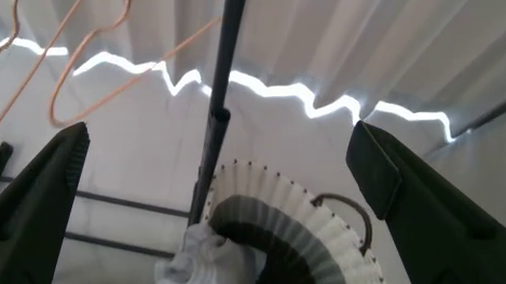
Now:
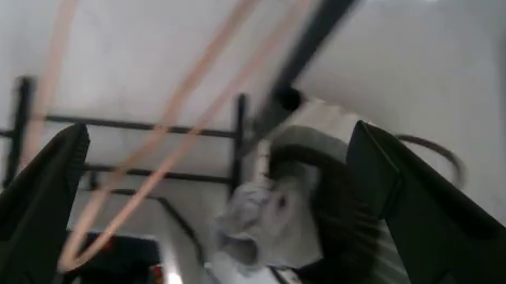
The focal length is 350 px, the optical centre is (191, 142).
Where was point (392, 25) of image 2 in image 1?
[329, 141]
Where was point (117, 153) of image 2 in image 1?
[77, 222]
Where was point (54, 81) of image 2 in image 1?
[35, 151]
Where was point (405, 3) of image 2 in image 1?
[338, 128]
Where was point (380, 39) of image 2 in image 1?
[320, 150]
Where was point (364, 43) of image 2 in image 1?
[307, 152]
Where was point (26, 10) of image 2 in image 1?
[26, 91]
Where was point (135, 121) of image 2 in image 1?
[101, 194]
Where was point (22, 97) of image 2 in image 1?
out of view
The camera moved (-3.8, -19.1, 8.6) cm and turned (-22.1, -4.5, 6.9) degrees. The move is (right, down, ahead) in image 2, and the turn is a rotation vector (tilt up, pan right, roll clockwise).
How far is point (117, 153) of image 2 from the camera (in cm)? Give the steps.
Same point in image 1: (77, 222)
Lens distortion: small
With the camera's turn undone = (77, 222) rotated by (22.1, 4.5, -6.9) degrees = (111, 96)
Disparity in y = 96 − 153 = -57 px
Pixels from centre = 96 − 142 = -46 px
Depth = (focal length × move down − pixels from centre × move ahead) ÷ disparity = (350 × (-19.1) − (-46) × 8.6) ÷ (-57) = (-6685 − (-395.6)) ÷ (-57) = -6289.4 ÷ (-57) = 110.3 cm
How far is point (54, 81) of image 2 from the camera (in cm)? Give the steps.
Same point in image 1: (35, 151)
Lens distortion: small
With the camera's turn undone = (35, 151) rotated by (22.1, 4.5, -6.9) degrees = (53, 31)
Disparity in y = 31 − 81 = -50 px
Pixels from centre = 31 − 142 = -111 px
Depth = (focal length × move down − pixels from centre × move ahead) ÷ disparity = (350 × (-19.1) − (-111) × 8.6) ÷ (-50) = (-6685 − (-954.6)) ÷ (-50) = -5730.4 ÷ (-50) = 114.6 cm
